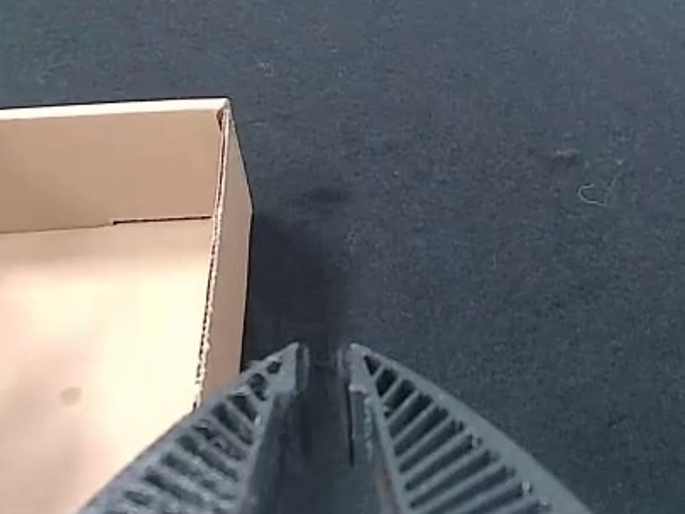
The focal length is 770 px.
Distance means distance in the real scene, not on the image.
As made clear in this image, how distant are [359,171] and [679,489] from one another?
5.69 inches

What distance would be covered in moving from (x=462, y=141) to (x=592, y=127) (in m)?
0.048

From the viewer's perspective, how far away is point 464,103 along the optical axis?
291mm

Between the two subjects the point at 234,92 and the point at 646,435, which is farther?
the point at 234,92

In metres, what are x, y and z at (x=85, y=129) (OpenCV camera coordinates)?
(-0.077, -0.038, 0.233)

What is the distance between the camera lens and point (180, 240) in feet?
0.860

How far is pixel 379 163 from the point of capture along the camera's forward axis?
27.7 centimetres

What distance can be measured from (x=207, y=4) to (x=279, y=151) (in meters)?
0.100

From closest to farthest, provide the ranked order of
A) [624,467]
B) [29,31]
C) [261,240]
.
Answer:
[624,467]
[261,240]
[29,31]

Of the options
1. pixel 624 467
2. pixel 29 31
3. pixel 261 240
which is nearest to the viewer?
pixel 624 467

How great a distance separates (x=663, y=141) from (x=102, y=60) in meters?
0.227

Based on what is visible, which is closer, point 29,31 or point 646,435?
point 646,435

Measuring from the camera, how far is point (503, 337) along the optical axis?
0.230m

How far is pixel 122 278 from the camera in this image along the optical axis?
0.255 meters

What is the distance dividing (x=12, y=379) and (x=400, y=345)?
11.8 centimetres

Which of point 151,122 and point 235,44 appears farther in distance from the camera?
point 235,44

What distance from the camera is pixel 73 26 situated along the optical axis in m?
0.343

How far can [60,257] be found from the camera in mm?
262

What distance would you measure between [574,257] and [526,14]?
0.415 feet

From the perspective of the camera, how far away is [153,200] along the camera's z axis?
0.260m

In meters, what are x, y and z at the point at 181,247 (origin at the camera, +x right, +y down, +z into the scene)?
(-0.054, -0.003, 0.260)

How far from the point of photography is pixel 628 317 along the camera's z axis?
9.05 inches

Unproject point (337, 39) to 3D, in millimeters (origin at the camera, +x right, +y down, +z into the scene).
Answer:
(-2, -91, 321)
